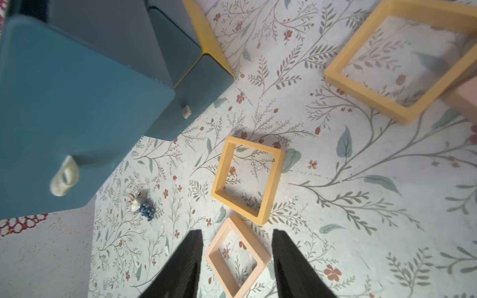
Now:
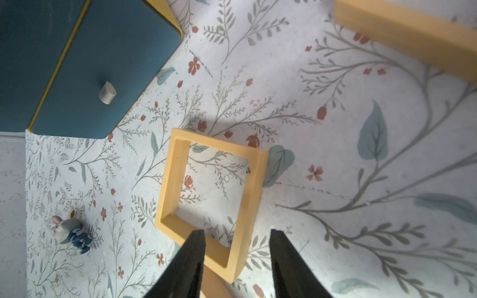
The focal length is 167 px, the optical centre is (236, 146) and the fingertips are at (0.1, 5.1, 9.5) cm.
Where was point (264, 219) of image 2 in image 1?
[281, 192]
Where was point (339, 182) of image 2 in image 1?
[325, 169]
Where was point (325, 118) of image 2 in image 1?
[319, 134]
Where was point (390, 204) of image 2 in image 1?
[352, 181]
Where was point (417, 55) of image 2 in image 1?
[367, 103]
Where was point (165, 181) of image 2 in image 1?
[219, 169]
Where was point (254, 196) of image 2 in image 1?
[275, 178]
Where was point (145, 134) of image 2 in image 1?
[203, 139]
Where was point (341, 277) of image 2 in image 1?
[325, 223]
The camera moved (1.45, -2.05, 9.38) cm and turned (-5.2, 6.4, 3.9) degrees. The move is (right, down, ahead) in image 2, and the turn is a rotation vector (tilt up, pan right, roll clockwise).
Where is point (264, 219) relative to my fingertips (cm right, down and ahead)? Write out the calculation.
Match in image 1: (281, 192)
Lens distortion: small
With the camera's turn undone = (281, 192) rotated by (5.2, -6.4, -3.9) degrees = (263, 173)
Disparity in y = 173 - 219 = -46 px
Pixels from centre = 173 - 146 = 27 px
Depth = (focal length * move down - pixels from centre * move ahead) / disparity = (167 * (-2.05) - 27 * 9.38) / (-46) = (-342.35 - 253.26) / (-46) = -595.61 / (-46) = 12.9 cm
Right of the camera ~ 2.1 cm
Down from the camera ~ 5.3 cm
Offset = (right, down, depth) - fingertips = (2.1, 5.3, 12.9) - (0.1, 5.1, 9.5) = (2.0, 0.2, 3.4) cm
Between the fingers? no
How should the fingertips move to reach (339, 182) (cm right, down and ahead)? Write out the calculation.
Match in image 1: (325, 169)
Lens distortion: small
With the camera's turn undone = (325, 169) rotated by (5.2, -6.4, -3.9) degrees = (303, 148)
Disparity in x = 303 - 339 = -36 px
Pixels from centre = 303 - 236 = 67 px
Depth = (focal length * move right - pixels from centre * move ahead) / disparity = (167 * 1.45 - 67 * 9.38) / (-36) = (242.15 - 628.46) / (-36) = -386.31 / (-36) = 10.7 cm
Right of the camera = (x - centre x) * depth / focal length = (339 - 236) * 10.7 / 167 = 6.6 cm
Down from the camera = (y - centre y) * depth / focal length = (182 - 146) * 10.7 / 167 = 2.3 cm
Offset = (right, down, depth) - fingertips = (6.6, 2.3, 10.7) - (0.1, 5.1, 9.5) = (6.5, -2.8, 1.2) cm
Between the fingers? no
